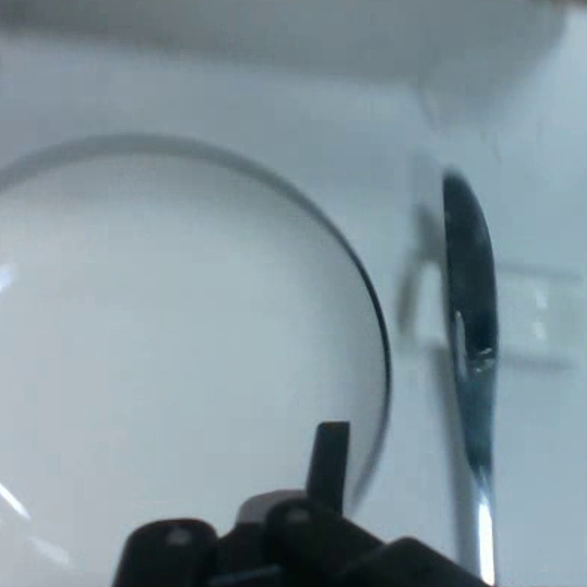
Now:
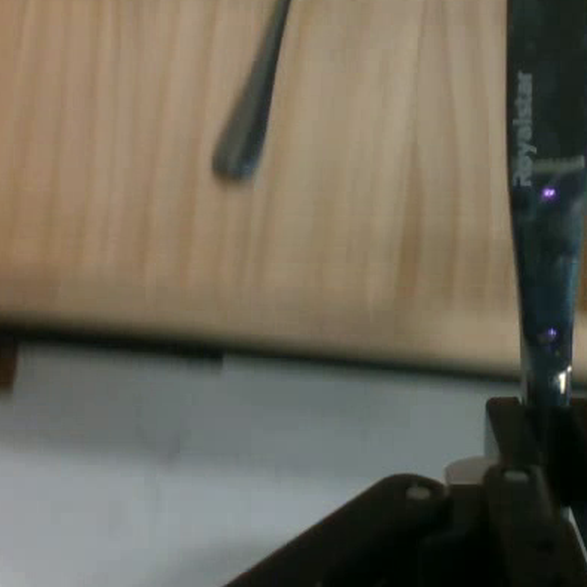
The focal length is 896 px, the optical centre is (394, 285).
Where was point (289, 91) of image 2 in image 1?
out of view
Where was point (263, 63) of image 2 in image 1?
out of view
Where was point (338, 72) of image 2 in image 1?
out of view
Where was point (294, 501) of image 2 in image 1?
[132, 59]
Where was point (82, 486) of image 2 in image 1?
out of view
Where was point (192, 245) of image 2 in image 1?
out of view
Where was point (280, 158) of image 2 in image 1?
out of view
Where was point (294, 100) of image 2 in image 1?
out of view
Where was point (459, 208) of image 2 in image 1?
out of view
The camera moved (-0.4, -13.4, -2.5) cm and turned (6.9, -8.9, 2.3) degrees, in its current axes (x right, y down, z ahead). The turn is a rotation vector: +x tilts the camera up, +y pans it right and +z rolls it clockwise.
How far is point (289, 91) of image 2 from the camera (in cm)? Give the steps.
Match in image 1: out of view, so can't triangulate
Depth by eye ≈ 41.5 cm
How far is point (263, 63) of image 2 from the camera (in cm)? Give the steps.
Match in image 1: out of view, so can't triangulate
Depth by eye ≈ 41.7 cm
